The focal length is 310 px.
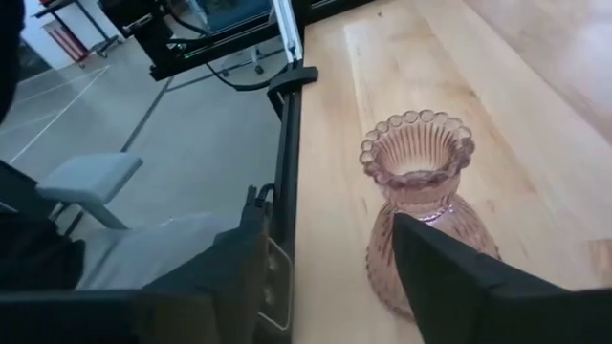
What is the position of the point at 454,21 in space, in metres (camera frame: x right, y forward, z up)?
(0.161, 0.327, 0.162)

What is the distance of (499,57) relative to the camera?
26.3cm

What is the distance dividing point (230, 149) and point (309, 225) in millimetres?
1610

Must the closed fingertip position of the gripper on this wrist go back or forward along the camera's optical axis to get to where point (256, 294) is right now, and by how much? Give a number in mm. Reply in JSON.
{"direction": "back", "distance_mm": 22}

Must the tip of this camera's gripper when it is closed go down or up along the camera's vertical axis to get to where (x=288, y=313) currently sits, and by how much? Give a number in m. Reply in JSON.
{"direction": "down", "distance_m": 0.061}

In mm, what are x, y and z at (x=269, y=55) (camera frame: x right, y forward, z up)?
(-280, 2545, 969)

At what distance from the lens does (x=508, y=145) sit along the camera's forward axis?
0.201 m

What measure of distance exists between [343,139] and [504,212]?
0.426 feet

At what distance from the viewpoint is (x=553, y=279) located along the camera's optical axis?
145mm

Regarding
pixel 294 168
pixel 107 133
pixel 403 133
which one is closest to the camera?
pixel 403 133

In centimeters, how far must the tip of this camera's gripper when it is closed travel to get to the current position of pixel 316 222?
10.8

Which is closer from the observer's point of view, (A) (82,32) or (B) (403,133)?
(B) (403,133)

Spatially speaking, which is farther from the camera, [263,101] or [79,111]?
[79,111]

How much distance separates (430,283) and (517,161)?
0.154 m

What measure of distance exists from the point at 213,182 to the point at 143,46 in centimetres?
115.8

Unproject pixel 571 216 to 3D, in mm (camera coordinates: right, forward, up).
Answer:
(139, 160, -22)

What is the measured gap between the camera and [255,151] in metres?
1.666

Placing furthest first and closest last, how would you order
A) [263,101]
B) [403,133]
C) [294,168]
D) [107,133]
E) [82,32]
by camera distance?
[82,32], [107,133], [263,101], [294,168], [403,133]

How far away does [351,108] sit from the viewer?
290mm

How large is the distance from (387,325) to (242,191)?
1.359 m

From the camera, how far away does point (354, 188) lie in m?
0.224

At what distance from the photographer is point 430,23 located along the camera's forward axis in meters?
0.342

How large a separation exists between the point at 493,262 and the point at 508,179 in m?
0.141

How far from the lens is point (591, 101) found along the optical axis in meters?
0.201

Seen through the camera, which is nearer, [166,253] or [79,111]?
[166,253]

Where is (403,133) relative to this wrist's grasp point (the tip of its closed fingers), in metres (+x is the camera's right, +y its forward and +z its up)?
(0.029, 0.013, 0.034)

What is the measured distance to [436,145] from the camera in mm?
119
